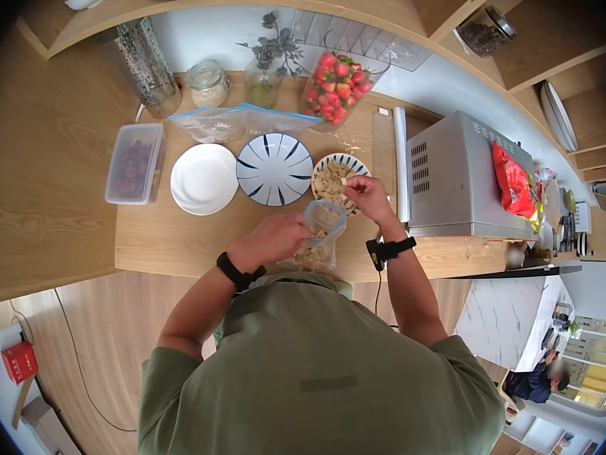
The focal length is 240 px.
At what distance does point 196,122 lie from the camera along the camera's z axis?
1.516ft

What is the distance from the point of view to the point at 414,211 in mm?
642

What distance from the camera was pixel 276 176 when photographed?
0.62 metres

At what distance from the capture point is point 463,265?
2.429 feet

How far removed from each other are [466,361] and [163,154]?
80.7 centimetres

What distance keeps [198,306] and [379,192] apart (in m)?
0.41

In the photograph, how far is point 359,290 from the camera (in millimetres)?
1578

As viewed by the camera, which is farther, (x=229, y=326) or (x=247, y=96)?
(x=247, y=96)

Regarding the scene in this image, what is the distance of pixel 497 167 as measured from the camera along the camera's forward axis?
41.6 cm

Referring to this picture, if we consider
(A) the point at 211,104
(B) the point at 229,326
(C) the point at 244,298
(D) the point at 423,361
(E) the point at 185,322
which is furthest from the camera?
(A) the point at 211,104

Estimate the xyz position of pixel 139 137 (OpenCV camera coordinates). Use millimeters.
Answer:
(-487, -270, 538)

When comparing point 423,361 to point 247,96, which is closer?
point 423,361

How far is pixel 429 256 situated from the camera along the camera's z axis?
70.1cm

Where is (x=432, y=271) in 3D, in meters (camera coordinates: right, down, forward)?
(0.441, 0.150, 0.708)

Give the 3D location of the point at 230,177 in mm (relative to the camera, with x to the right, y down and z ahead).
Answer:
(-183, -125, 565)

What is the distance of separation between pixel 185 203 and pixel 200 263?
16.0 centimetres

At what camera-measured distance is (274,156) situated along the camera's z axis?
24.33 inches

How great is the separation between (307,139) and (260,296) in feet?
1.50

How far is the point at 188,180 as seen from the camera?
1.824ft

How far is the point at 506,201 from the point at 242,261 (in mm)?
593

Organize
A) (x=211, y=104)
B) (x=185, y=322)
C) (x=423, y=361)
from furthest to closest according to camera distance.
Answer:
(x=211, y=104) → (x=185, y=322) → (x=423, y=361)

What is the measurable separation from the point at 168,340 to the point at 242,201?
370mm

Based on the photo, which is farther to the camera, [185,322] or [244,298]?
[244,298]
